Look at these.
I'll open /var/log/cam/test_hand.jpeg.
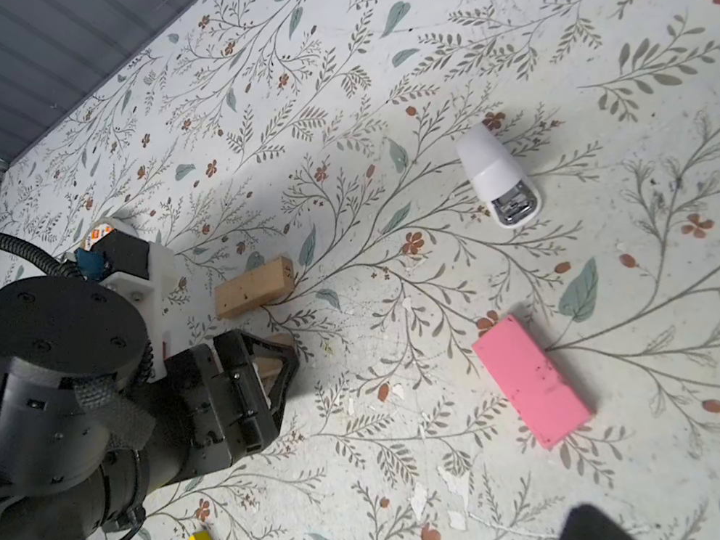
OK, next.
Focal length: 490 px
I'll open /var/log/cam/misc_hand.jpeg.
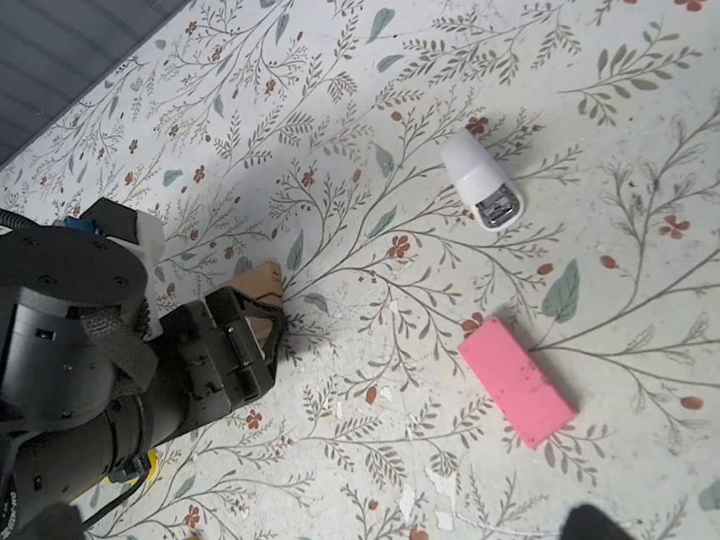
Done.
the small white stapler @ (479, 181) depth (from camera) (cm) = 26.4
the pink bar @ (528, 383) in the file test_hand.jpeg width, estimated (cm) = 2.8
